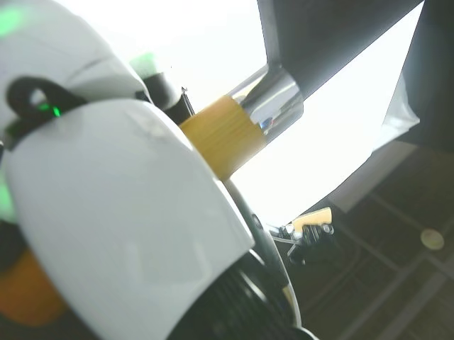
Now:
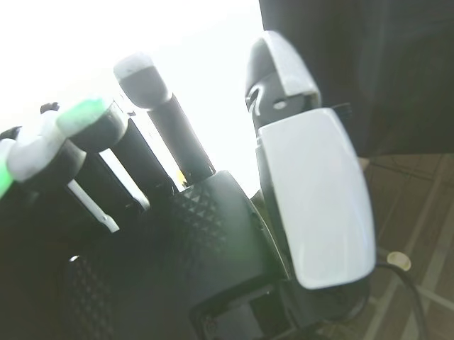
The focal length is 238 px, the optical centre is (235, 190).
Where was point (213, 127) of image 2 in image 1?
[324, 136]
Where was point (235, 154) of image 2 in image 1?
[332, 157]
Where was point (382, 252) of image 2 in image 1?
[418, 227]
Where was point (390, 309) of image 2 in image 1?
[408, 278]
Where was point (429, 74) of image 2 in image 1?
out of view
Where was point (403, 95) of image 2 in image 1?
out of view
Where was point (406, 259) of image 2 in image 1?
[441, 239]
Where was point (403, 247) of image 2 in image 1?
[442, 226]
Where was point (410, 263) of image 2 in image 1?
[443, 242]
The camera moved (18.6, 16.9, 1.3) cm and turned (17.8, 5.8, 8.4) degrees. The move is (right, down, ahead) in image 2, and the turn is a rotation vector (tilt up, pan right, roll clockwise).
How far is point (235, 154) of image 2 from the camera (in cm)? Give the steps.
Same point in image 1: (332, 157)
Lens distortion: small
With the camera's turn undone = (332, 157) rotated by (-17.8, -5.8, -8.4) degrees = (304, 220)
Parallax in x = 304 - 235 = 69 px
Pixels from centre = 304 - 235 = 69 px
Depth = (focal length * move right - pixels from centre * move ahead) / parallax = (238 * 18.6 - 69 * 1.3) / 69 = (4426.8 - 89.7) / 69 = 4337.1 / 69 = 62.9 cm
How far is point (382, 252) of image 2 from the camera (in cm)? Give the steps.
Same point in image 1: (418, 227)
Lens distortion: too large to triangulate
Estimated depth ~ 178.9 cm
